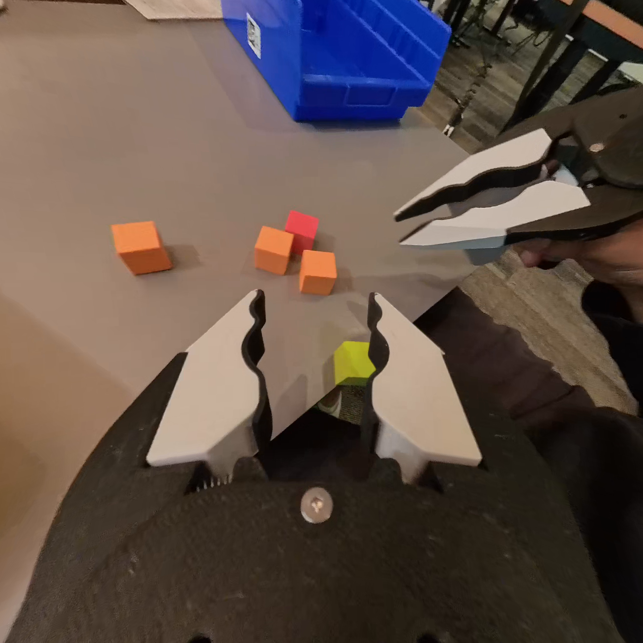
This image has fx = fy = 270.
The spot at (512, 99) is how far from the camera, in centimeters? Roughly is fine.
259
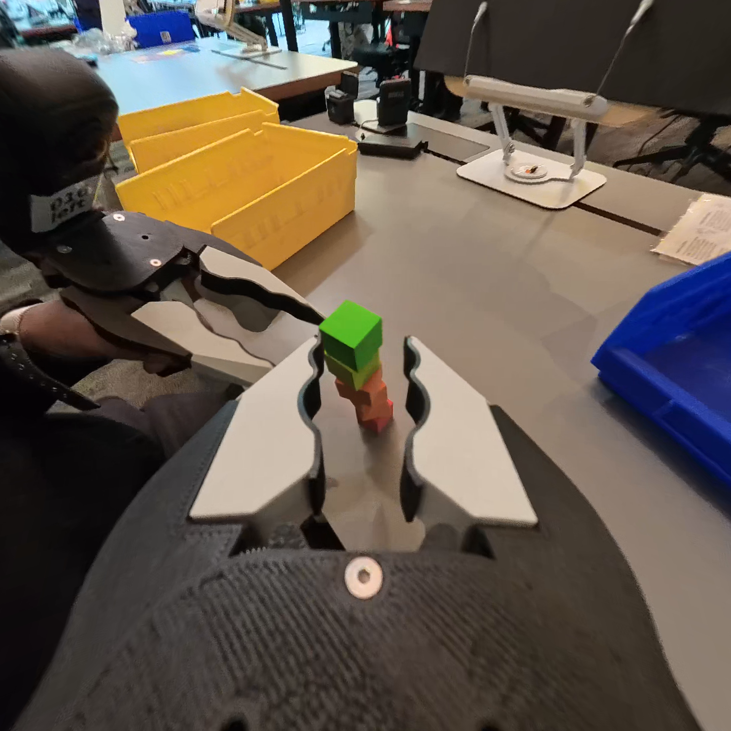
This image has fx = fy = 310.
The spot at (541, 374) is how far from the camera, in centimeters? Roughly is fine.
31
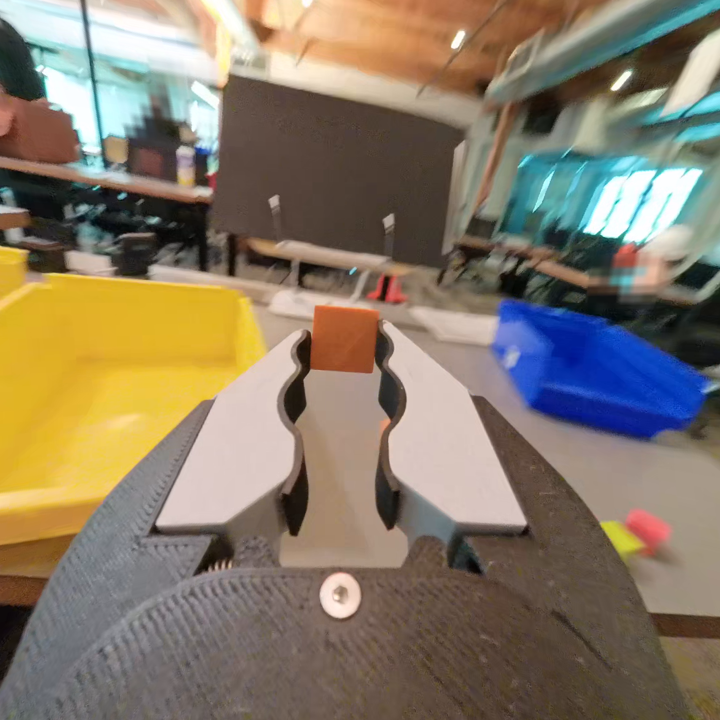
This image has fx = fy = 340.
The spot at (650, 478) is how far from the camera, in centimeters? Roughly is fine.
43
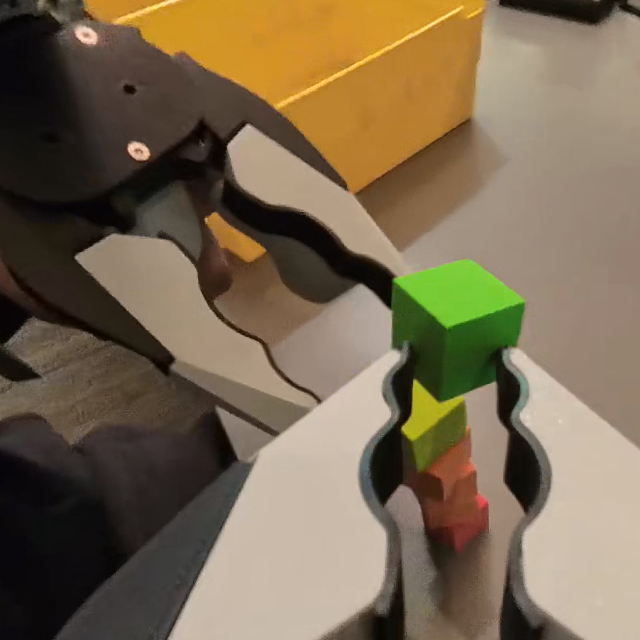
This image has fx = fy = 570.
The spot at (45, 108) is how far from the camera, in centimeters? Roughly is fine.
20
